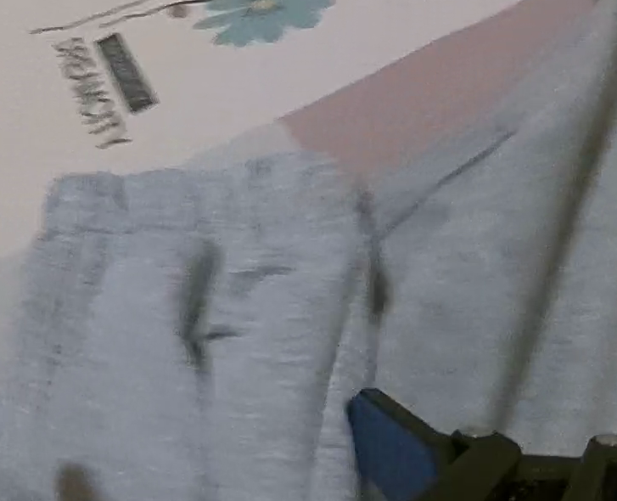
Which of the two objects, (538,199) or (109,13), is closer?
(538,199)

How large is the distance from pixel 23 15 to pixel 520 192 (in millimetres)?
327

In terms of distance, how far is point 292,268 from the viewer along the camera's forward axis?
0.172 m

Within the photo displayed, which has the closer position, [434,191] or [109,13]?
[434,191]

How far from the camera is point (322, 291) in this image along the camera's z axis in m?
0.164

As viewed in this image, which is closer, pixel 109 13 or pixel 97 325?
pixel 97 325

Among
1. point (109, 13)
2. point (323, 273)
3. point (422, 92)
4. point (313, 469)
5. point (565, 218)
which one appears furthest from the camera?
point (109, 13)

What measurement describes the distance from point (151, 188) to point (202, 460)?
0.320 feet

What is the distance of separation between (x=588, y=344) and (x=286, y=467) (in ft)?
0.336

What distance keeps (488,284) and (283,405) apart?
0.064m

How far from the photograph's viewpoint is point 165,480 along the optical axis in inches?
6.00

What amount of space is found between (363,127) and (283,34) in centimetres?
7.8

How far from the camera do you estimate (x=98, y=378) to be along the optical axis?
171 millimetres

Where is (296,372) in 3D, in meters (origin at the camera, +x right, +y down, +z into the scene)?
(-0.002, 0.030, 0.153)

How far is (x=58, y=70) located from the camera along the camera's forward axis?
1.027ft

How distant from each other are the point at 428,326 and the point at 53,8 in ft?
1.035

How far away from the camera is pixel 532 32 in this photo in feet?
0.876

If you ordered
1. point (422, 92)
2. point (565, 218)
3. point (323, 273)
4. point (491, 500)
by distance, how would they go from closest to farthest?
1. point (491, 500)
2. point (323, 273)
3. point (565, 218)
4. point (422, 92)

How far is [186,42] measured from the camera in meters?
0.306

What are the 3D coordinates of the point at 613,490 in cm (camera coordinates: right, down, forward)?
(4.9, 3.6, 8.5)

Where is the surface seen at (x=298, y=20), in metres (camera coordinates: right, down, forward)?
(-0.002, -0.114, 0.301)

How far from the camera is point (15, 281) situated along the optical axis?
0.237m

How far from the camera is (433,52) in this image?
27.1 cm
